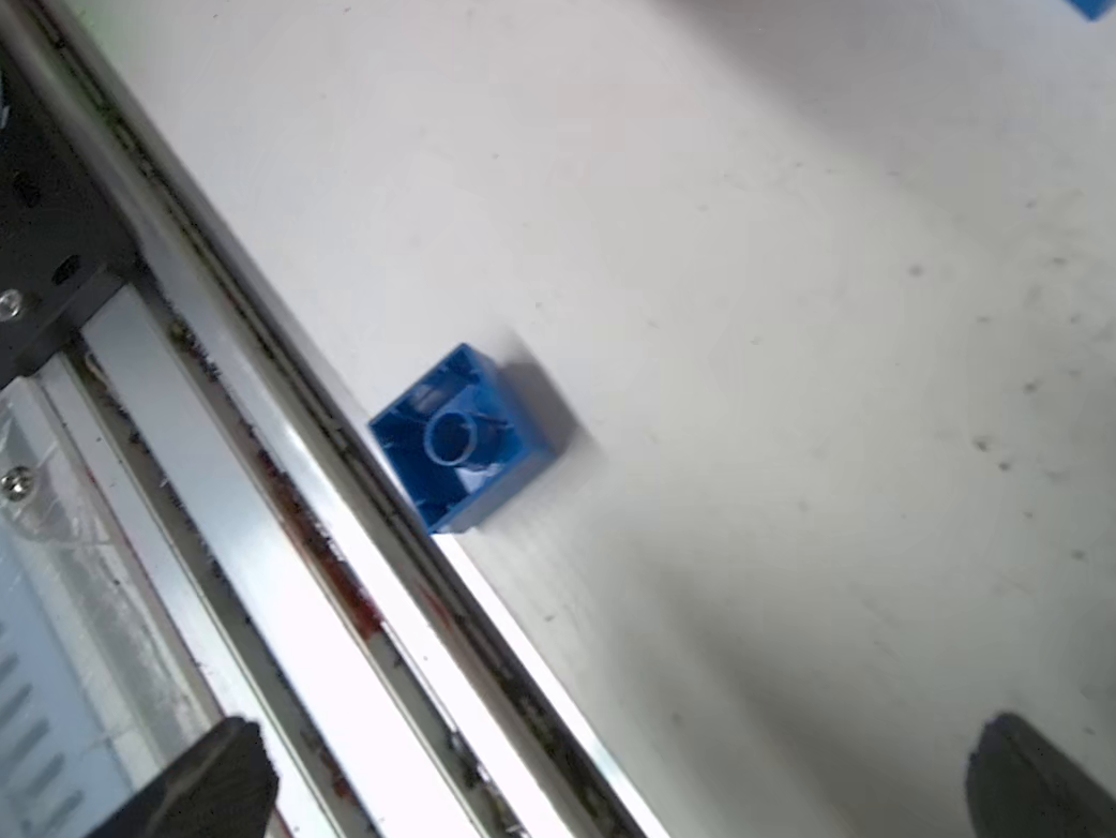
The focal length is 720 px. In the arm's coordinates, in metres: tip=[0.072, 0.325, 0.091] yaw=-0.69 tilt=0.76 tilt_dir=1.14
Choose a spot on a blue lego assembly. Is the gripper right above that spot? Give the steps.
Blue lego assembly: pixel (465, 445)
Going straight down, the gripper lands at: (704, 662)
Gap right in the image ≈ -0.058 m
Gap up in the image ≈ 0.048 m
Image right, in the arm's axes = (cos(yaw), sin(yaw)) = (cos(-0.69), sin(-0.69)) = (0.771, -0.637)
Image up, in the arm's axes = (-sin(yaw), cos(yaw)) = (0.637, 0.771)
Move = gap right × image right + gap up × image up = -0.058 × (0.771, -0.637) + 0.048 × (0.637, 0.771) = (-0.014, 0.074) m
Target = tip + move = (0.072, 0.325) + (-0.014, 0.074) = (0.058, 0.399) m
Length of the move = √((-0.014)² + 0.074²) = 0.075 m
Lined up (within 0.02 m)? 0.075 ≥ 0.02, so no
